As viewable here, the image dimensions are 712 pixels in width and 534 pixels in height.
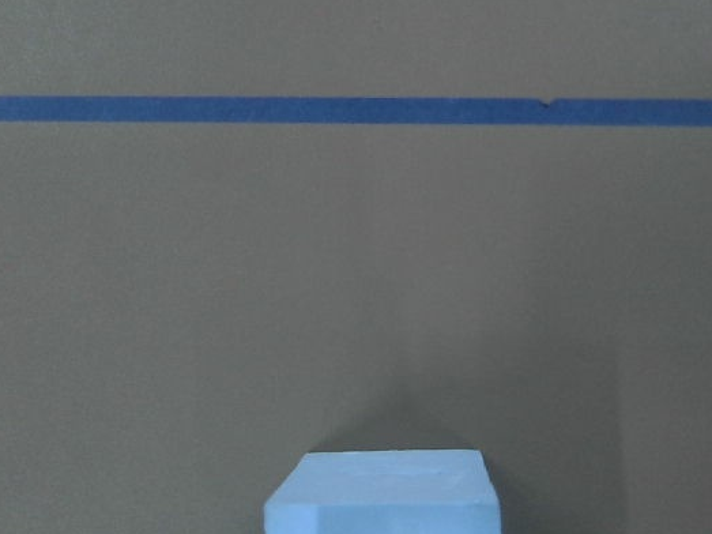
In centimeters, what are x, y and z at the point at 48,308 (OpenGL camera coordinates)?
(-11.7, -1.6, -24.4)

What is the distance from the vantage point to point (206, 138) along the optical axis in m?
0.241

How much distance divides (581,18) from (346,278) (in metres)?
0.129

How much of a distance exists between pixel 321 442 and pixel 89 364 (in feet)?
0.304

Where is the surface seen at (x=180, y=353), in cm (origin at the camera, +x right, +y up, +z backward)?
(-6.5, -3.2, -23.8)

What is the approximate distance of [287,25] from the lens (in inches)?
9.46

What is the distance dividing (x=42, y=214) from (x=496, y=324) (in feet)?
0.580

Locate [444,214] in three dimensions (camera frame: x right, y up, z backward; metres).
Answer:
(0.032, 0.019, -0.229)

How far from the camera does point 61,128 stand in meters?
0.248

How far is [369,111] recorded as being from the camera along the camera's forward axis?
23.5 cm

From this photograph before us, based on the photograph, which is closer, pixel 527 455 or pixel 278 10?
pixel 527 455

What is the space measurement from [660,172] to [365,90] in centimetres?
11.1

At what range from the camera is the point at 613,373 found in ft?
0.719

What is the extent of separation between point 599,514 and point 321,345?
0.113m

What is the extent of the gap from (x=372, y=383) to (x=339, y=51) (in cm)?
12.4

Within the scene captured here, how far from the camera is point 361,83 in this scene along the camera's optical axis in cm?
23.6

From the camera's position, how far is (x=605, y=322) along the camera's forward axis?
22.0 centimetres

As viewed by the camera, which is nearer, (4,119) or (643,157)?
(643,157)

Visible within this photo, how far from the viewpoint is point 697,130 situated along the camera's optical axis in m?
0.221

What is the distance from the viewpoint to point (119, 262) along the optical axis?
0.242 m
